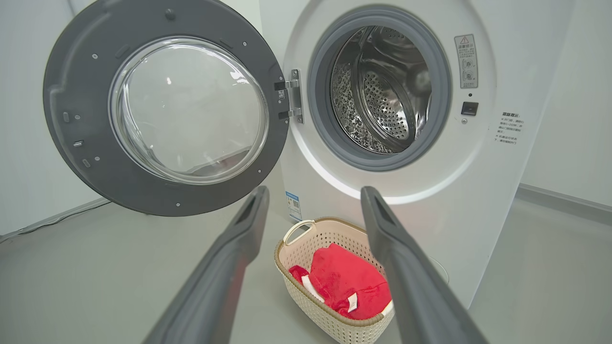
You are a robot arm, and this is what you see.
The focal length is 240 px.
Operator: How far are the spot at (93, 239) and the spot at (104, 306) from each other? Report lengths in centimetres. Use a full sentence.
Robot: Taking depth into account, the spot at (93, 239) and the spot at (104, 306) are 42.4 cm apart.
Operator: How far away from the viewer does the spot at (93, 239) sit? Report lengths in centimetres. Use a full sentence.
Robot: From the viewpoint of this photo, the spot at (93, 239) is 90.4 cm away.
Operator: Are the camera and the spot at (72, 188) separated by more than 60 cm? (yes/no)
Robot: Yes
Operator: If you stretched a string from the spot at (169, 225) straight to the spot at (324, 110), how long would it be? Report lengths in centimetres. Use a full sentence.
Robot: Measured point to point, the spot at (169, 225) and the spot at (324, 110) are 76.4 cm apart.
